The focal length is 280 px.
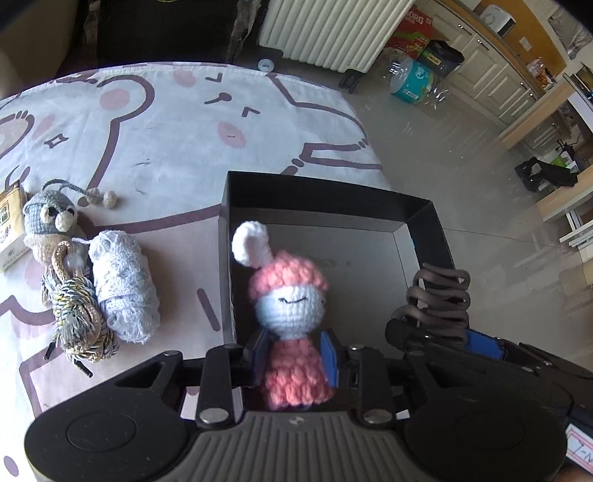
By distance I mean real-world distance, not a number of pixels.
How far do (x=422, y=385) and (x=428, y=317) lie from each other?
116 millimetres

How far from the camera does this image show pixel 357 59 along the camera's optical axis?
2.027 ft

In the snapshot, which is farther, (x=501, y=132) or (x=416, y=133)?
(x=501, y=132)

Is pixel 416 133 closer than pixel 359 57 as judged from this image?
No

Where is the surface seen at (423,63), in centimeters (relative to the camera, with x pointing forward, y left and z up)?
(83.9, -54.4, 89.0)

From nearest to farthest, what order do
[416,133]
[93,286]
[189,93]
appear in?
[93,286], [189,93], [416,133]

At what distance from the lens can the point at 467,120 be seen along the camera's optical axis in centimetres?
108.6

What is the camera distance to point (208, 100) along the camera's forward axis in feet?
0.95

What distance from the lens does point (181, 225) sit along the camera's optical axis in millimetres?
224

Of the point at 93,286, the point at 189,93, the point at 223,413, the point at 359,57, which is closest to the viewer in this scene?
the point at 223,413

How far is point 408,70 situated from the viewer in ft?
2.34

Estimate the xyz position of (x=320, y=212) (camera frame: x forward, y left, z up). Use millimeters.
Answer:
(247, -22, 53)

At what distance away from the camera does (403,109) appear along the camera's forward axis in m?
0.81

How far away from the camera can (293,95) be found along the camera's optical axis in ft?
1.13

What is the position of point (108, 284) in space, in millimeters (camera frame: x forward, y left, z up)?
(151, 123, -9)

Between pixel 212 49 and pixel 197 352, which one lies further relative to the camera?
pixel 212 49

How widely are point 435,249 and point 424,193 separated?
0.49 m

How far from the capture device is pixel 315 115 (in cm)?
34.5

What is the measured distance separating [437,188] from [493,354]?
657 millimetres

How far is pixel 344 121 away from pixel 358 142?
45 millimetres

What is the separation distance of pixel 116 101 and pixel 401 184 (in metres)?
0.62

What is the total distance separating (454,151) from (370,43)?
51.7cm

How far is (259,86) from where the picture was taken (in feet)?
1.07
